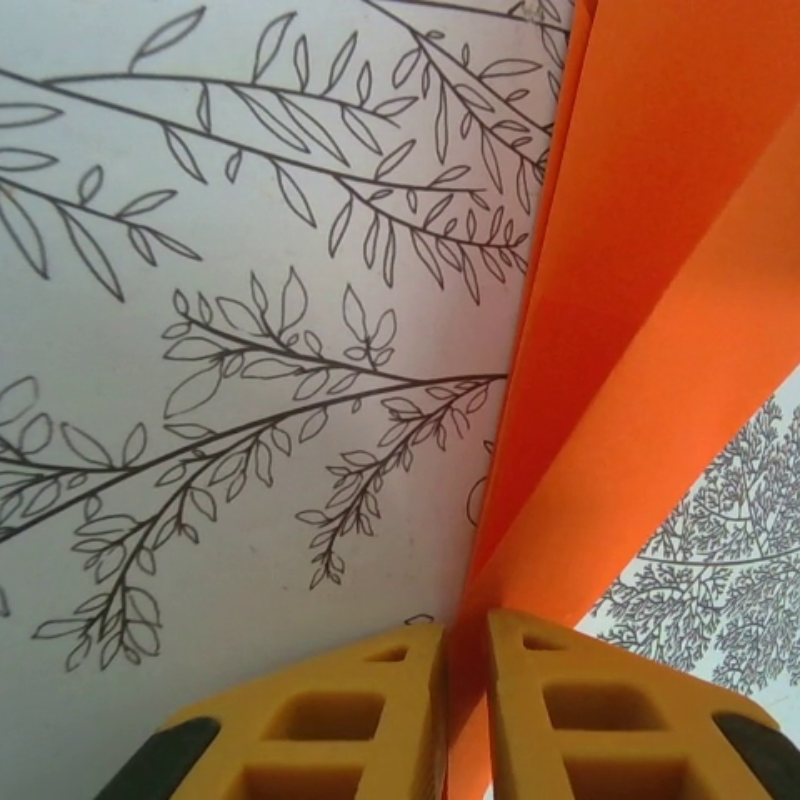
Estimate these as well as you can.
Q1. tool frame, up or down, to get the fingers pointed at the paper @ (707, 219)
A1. up

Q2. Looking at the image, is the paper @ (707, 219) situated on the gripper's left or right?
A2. right

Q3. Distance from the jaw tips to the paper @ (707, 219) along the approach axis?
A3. 0.018 metres

